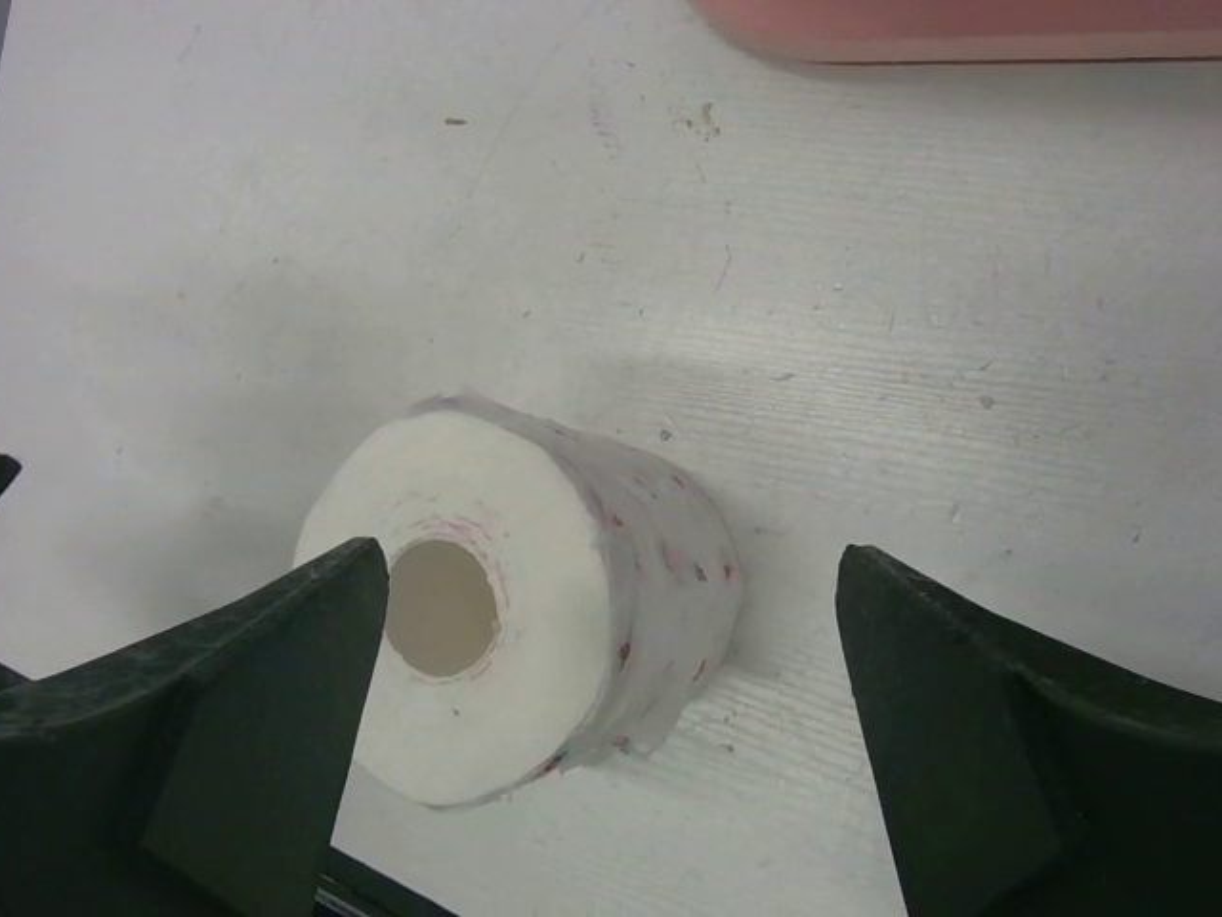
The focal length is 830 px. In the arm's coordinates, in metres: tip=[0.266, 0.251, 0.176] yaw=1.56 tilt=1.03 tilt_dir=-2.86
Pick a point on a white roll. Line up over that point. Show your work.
White roll: pixel (568, 587)
Going straight down, the gripper lands at: (817, 544)
Error right in the picture: about -0.040 m
Error up in the picture: about -0.010 m
Picture right, in the arm's axes = (cos(yaw), sin(yaw)) = (cos(1.56), sin(1.56)) = (0.011, 1.000)
Picture up, in the arm's axes = (-sin(yaw), cos(yaw)) = (-1.000, 0.011)
Move = error right * picture right + error up * picture up = -0.040 * (0.011, 1.000) + (-0.010) * (-1.000, 0.011) = (0.010, -0.040) m
Goal = tip + move = (0.266, 0.251) + (0.010, -0.040) = (0.276, 0.211) m
Length of the move = sqrt(0.010^2 + (-0.040)^2) = 0.041 m
Already lined up (within 0.02 m)? 0.041 >= 0.02, so no
